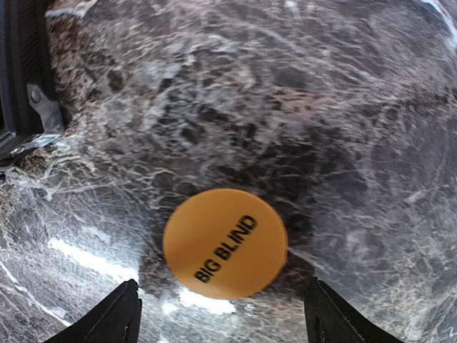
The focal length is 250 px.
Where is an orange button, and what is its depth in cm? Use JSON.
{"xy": [226, 237], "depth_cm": 9.1}
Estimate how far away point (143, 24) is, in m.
0.087
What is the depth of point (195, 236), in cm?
9.2
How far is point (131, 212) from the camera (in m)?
0.096
